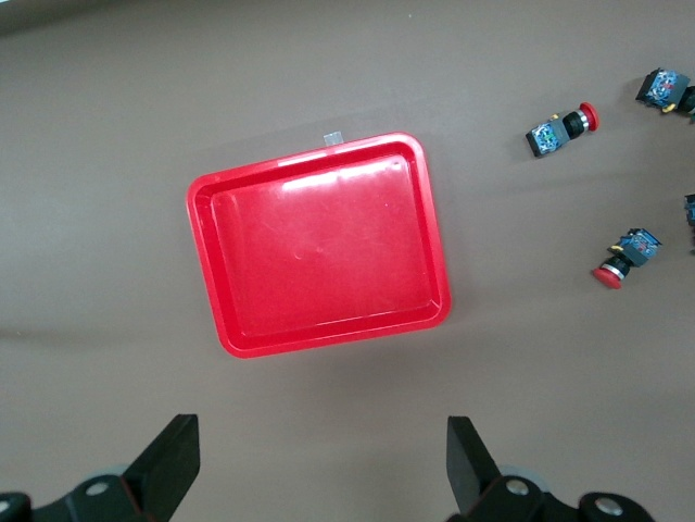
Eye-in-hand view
How far away from the viewer does the spot at pixel (429,234) sit (cm)? Reply in plain English.
Roughly 55.6 cm.
what depth is the empty red tray located at (319,244) at
Use cm. Reply in plain English.
It's roughly 59.6 cm from the lens.
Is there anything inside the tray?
No, the tray is empty.
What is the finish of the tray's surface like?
Smooth and glossy
How far back from the lens is the spot at pixel (112,165) (cm)? Reply in plain English.
Close to 61.3 cm.
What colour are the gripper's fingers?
The gripper's fingers are black.
